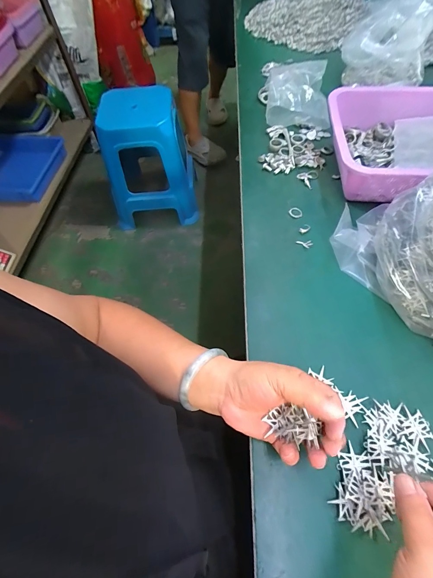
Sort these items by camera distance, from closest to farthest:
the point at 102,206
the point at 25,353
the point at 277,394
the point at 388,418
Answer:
the point at 25,353 < the point at 277,394 < the point at 388,418 < the point at 102,206

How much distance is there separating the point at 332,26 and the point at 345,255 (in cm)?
75.2

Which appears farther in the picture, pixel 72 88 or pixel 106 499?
pixel 72 88

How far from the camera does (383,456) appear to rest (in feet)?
0.89

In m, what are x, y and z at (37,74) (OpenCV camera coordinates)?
(-0.774, -0.925, 1.197)

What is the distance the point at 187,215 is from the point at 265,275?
105.7cm

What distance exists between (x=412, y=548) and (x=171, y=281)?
1117mm

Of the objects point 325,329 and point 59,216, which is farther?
point 59,216

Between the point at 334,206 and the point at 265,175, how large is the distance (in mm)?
130

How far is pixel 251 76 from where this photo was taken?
2.138 feet

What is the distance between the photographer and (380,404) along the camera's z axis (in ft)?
0.97

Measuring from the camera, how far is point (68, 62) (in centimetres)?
121.0

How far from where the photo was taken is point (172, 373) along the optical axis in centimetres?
28.3

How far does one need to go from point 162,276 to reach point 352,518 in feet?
3.59

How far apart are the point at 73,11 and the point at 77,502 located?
5.057ft

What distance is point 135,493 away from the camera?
0.560 ft

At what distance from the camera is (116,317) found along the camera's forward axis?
0.32 meters

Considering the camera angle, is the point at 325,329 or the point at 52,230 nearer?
the point at 325,329

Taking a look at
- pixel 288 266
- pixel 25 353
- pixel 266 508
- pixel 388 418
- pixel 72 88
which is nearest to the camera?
pixel 25 353

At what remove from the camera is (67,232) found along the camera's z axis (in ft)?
4.50

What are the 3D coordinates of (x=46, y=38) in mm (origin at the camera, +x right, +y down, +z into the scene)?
(-646, -949, 1050)

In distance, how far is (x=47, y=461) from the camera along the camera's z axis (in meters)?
0.15

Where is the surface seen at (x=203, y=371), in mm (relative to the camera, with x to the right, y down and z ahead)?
(-13, 80, 268)
